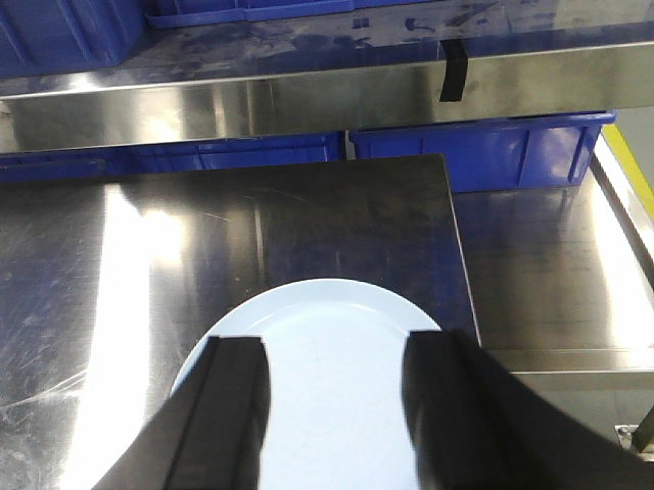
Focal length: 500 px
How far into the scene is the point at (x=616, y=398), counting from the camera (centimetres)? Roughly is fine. ~104 centimetres
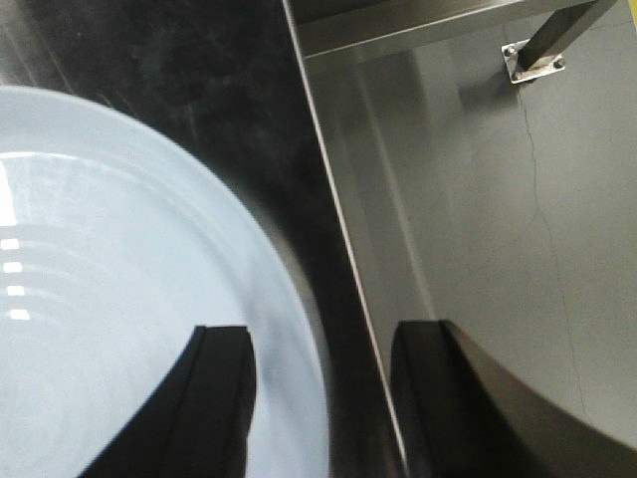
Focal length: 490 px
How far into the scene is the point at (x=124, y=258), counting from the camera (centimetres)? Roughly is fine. ~15 centimetres
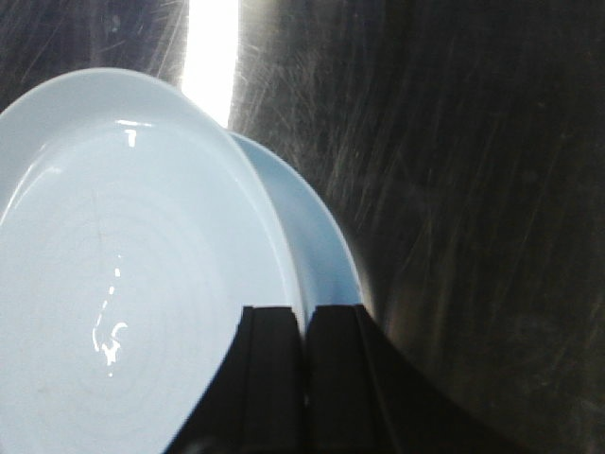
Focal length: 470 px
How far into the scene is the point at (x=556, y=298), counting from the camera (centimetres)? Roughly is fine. ~17 centimetres
